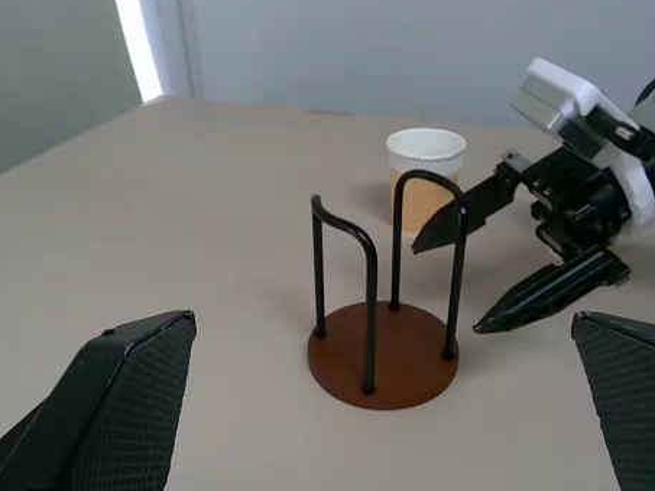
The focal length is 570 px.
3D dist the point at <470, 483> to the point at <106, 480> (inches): 10.1
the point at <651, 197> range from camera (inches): 12.0
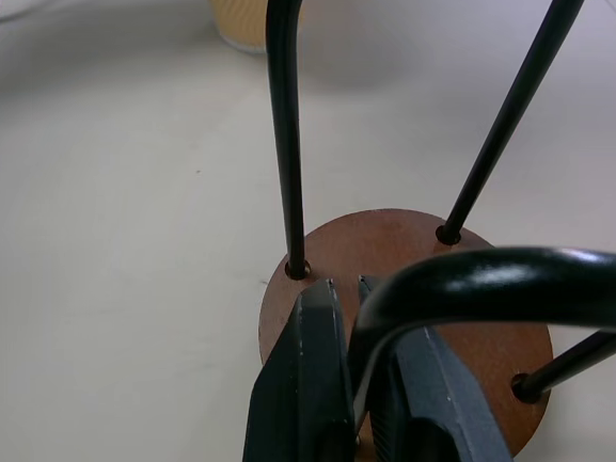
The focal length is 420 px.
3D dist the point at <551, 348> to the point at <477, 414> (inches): 3.6
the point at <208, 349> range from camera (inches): 6.3
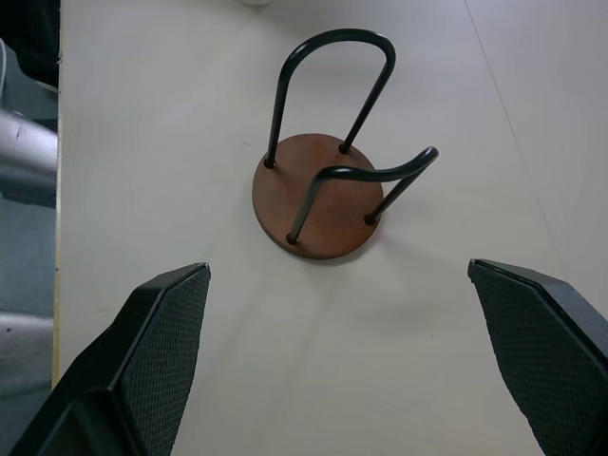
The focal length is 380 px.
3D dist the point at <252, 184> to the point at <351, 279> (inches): 4.0
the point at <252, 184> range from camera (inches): 11.0
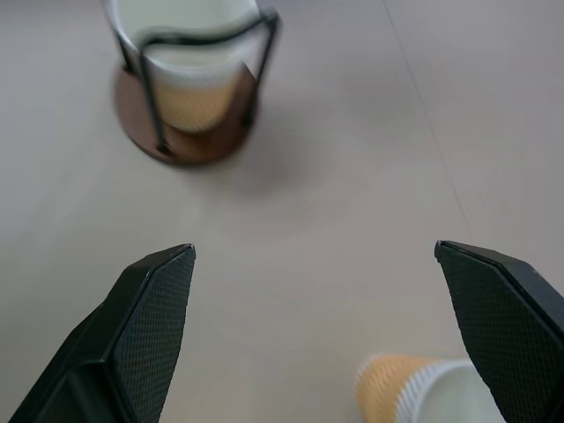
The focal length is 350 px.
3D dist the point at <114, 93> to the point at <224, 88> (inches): 3.3
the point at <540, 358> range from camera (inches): 2.5
